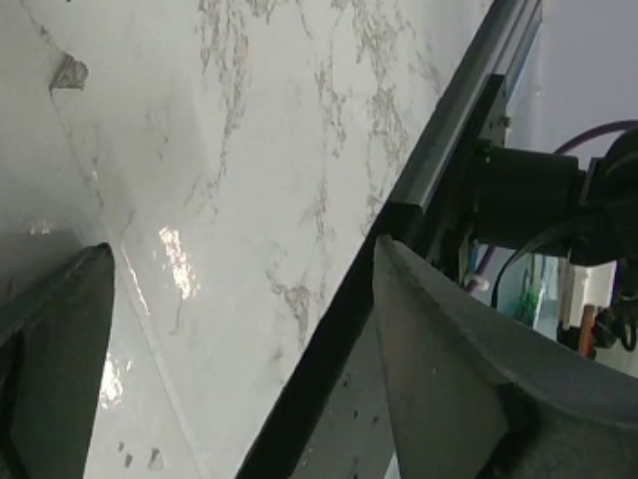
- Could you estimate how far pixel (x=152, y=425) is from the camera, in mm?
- It's 184 millimeters away.
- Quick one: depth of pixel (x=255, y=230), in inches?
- It's about 8.5 inches away.
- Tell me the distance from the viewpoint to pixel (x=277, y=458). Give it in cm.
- Depth: 28.1 centimeters.
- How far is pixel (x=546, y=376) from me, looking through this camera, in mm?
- Pixel (x=546, y=376) sits about 83 millimeters away.
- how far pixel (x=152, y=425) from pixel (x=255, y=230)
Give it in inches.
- Somewhere around 2.5 inches.
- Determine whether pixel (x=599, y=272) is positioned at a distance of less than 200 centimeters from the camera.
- Yes.
